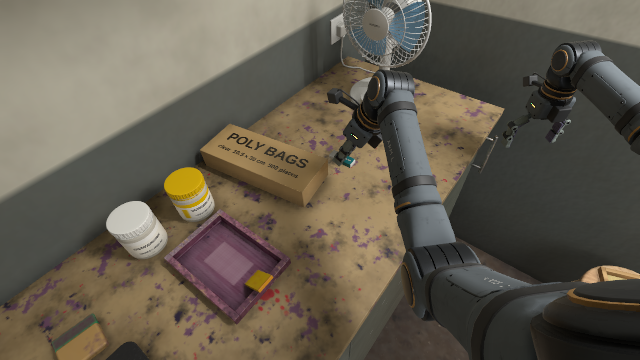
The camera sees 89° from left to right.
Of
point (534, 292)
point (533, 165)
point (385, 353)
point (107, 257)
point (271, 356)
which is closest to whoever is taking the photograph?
point (534, 292)

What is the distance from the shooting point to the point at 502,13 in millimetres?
997

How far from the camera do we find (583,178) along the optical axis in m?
1.147

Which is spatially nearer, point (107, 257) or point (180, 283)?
point (180, 283)

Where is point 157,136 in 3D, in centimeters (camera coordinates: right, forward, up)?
(-38.7, 78.1, 10.4)

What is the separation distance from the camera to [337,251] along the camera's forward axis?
72.0 centimetres

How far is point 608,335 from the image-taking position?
12.4 centimetres

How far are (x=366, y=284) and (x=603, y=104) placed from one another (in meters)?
0.549

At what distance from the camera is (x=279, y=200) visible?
32.34 inches

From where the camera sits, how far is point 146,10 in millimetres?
639

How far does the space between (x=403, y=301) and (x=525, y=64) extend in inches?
42.89

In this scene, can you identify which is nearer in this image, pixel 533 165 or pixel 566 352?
pixel 566 352

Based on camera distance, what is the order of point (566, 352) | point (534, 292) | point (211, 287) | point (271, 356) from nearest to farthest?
point (566, 352) → point (534, 292) → point (271, 356) → point (211, 287)

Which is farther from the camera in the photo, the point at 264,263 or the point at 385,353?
the point at 385,353

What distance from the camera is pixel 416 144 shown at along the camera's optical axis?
0.503 meters

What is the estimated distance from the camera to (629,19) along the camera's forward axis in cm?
83.3

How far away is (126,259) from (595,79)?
1.010 meters

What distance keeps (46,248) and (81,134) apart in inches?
10.26

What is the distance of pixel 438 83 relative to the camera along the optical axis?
1.271m

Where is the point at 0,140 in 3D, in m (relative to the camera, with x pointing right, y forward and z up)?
(-0.535, 0.549, 0.066)

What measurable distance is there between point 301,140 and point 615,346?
88.2 centimetres

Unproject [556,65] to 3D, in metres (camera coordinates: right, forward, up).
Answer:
(0.485, 0.672, 0.235)

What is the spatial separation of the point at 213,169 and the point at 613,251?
147.9cm
